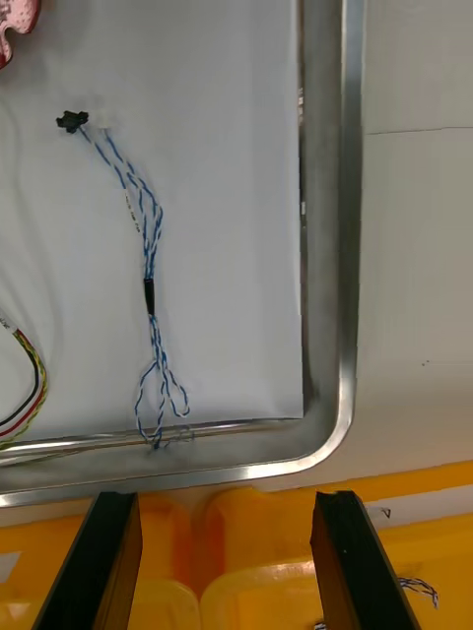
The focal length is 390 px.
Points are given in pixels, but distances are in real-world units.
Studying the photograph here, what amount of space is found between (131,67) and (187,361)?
154 millimetres

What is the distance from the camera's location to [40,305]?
211mm

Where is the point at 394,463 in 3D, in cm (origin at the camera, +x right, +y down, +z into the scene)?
(11.7, 10.5, 27.2)

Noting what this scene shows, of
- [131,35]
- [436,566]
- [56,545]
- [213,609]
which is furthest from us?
[436,566]

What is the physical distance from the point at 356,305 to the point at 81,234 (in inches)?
5.77

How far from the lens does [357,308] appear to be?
19.9 cm

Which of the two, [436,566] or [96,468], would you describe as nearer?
[96,468]

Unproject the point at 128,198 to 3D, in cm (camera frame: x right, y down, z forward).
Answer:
(-5.1, -6.0, 19.9)

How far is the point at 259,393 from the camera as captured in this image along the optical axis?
9.47 inches

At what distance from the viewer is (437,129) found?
0.678ft

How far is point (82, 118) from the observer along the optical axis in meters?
0.182

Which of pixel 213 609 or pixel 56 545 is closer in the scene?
pixel 213 609

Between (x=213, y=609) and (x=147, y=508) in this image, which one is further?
(x=147, y=508)

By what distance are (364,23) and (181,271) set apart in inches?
5.42

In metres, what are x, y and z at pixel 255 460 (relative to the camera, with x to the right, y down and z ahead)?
(0.016, 0.084, 0.224)

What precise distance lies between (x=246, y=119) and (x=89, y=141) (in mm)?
78

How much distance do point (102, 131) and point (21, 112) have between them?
38mm

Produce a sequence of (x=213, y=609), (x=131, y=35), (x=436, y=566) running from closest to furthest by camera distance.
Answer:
1. (x=131, y=35)
2. (x=213, y=609)
3. (x=436, y=566)

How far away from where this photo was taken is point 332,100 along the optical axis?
17.3 centimetres

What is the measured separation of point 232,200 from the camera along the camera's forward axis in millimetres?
204

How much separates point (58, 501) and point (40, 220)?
6.08 inches

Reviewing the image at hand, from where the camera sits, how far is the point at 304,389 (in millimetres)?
241

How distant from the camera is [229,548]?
22.9 centimetres
